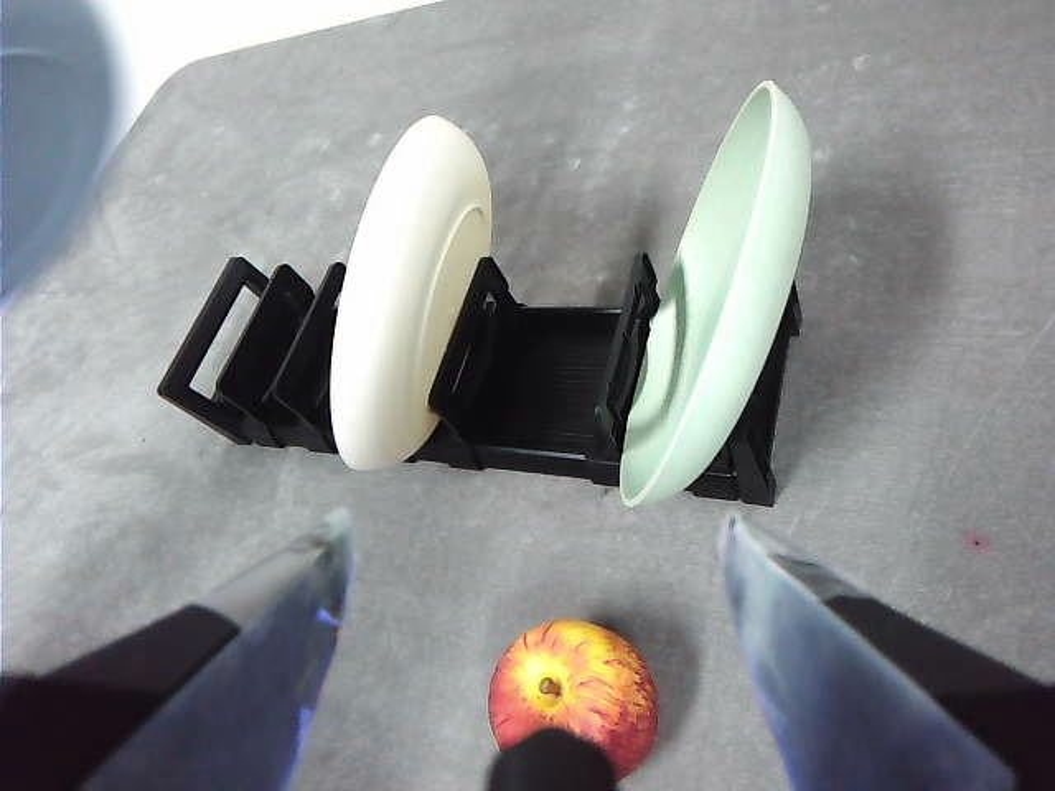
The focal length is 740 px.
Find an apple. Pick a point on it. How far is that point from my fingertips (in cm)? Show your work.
Where the fingertips would meet: at (540, 536), depth ≈ 13.4 cm
Apple: at (572, 686), depth ≈ 31.6 cm
Ahead = object depth − fingertip depth = 31.6 − 13.4 = 18.2 cm
Right of the fingertips ≈ 1.4 cm
Down from the fingertips ≈ 9.9 cm
Distance = √(ahead² + right² + down²) = √(18.2² + 1.4² + 9.9²) = 20.8 cm
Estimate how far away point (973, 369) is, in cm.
38.2
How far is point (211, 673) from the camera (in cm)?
8.4
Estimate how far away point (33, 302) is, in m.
0.80
